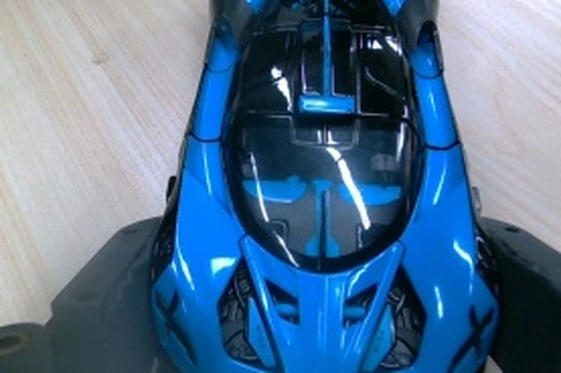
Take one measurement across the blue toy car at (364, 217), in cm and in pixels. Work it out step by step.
Physical size ≈ 5.6 cm
Opposite edges: (165, 217), (474, 217)
Apparent size = 474 - 165 = 309 px
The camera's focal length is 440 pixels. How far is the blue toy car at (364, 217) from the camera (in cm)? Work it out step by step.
Depth = focal length * physical size / apparent size = 440 * 5.6 / 309 = 8.0 cm
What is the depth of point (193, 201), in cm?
8.5
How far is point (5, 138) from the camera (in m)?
0.134
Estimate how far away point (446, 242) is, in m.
0.079
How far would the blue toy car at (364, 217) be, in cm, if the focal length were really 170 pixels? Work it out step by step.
Depth = focal length * physical size / apparent size = 170 * 5.6 / 309 = 3.1 cm
